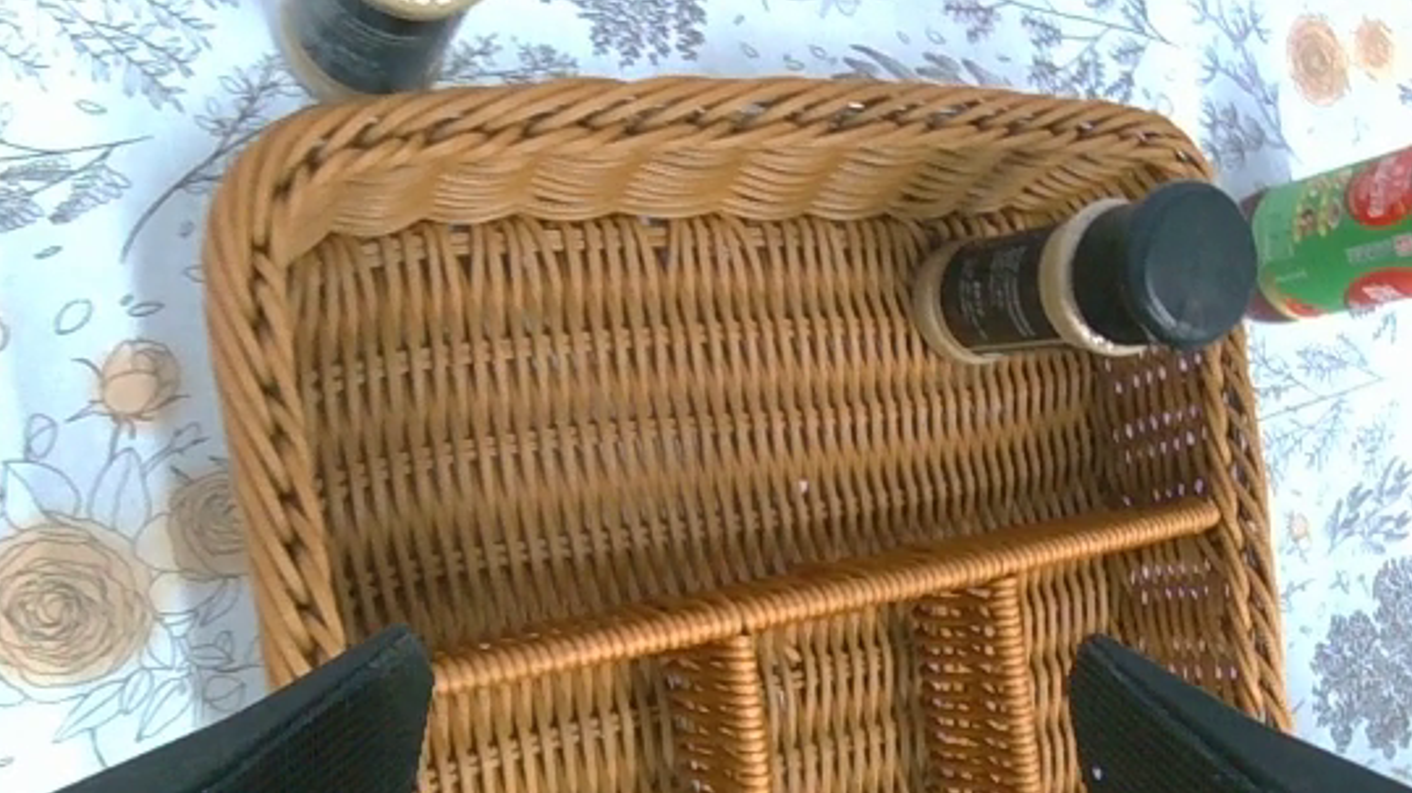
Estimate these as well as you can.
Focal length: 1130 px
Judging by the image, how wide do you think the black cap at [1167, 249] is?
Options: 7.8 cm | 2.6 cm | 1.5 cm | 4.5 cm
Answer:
4.5 cm
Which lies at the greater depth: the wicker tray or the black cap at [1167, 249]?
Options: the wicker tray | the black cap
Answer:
the wicker tray
